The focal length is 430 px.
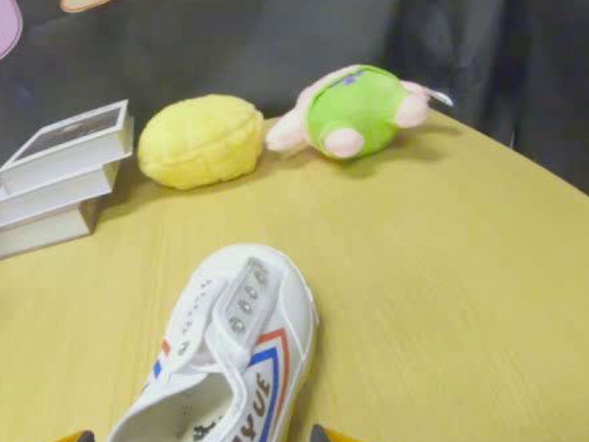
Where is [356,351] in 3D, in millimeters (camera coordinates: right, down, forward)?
(42, 93, 265)

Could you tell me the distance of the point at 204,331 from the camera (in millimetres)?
208

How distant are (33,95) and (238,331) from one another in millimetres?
973

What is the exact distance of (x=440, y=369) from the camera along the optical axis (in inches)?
9.43

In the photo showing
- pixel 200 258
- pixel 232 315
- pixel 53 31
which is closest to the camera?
pixel 232 315

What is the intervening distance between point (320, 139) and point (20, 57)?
2.621 feet

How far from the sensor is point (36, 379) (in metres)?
0.268

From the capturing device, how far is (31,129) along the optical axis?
0.905 m

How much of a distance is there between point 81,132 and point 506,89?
34.90 inches

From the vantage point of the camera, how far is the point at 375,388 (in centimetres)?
23.5

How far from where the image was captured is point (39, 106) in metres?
0.884

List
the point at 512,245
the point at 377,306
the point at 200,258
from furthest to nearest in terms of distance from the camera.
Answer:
1. the point at 200,258
2. the point at 512,245
3. the point at 377,306

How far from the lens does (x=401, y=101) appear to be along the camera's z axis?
1.616 ft

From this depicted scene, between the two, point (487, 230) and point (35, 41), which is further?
point (35, 41)

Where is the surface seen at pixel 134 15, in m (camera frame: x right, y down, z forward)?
(-0.320, -0.538, 0.819)

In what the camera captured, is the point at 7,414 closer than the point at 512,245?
Yes

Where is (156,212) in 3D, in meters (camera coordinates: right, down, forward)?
(-0.169, -0.014, 0.518)

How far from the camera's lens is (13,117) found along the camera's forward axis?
2.887 feet

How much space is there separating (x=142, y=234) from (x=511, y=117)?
0.882 metres

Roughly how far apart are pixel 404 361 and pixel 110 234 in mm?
381

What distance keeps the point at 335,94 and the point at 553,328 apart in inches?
15.06

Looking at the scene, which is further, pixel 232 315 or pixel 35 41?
pixel 35 41

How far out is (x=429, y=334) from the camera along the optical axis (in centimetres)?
26.9
